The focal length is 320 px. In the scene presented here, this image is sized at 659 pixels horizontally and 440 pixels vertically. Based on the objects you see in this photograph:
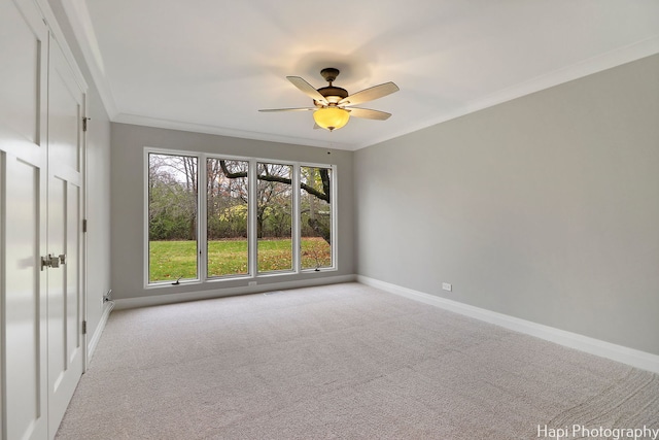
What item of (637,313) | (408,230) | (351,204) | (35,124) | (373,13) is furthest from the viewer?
(351,204)

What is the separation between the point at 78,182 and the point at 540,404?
11.9 ft

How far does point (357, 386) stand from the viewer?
2.38 m

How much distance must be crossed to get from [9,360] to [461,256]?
164 inches

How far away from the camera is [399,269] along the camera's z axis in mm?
5180

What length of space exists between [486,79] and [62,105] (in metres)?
3.62

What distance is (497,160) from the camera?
3.76 m

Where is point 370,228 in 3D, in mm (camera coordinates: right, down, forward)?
(747, 151, 5863)

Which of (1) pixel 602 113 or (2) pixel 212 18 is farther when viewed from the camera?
(1) pixel 602 113

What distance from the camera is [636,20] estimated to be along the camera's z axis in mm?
2336

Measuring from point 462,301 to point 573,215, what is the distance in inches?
65.3

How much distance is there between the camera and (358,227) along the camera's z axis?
617 cm

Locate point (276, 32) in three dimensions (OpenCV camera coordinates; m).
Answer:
(-0.41, -1.45, 2.47)

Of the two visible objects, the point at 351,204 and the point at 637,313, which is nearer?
the point at 637,313

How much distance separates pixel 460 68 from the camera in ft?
10.1

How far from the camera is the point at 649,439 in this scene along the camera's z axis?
183cm

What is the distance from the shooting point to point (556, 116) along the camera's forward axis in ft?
10.5

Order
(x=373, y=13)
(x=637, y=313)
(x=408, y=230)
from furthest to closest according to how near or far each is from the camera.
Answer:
(x=408, y=230), (x=637, y=313), (x=373, y=13)

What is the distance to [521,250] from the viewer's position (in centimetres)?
351

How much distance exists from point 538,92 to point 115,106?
16.1 ft

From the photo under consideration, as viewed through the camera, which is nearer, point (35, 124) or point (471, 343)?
point (35, 124)

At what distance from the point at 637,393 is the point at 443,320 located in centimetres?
179

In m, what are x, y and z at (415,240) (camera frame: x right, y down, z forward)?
(1.31, 0.31, 4.88)
